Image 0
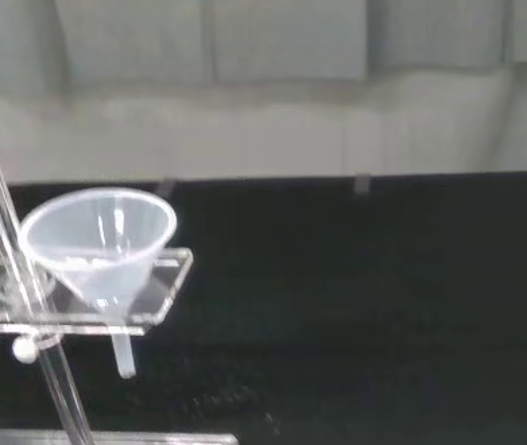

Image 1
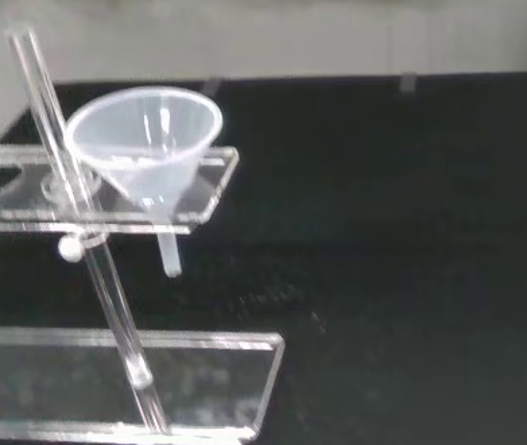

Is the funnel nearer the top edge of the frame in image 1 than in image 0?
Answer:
yes
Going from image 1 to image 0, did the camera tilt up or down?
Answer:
up
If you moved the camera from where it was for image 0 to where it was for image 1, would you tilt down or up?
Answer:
down
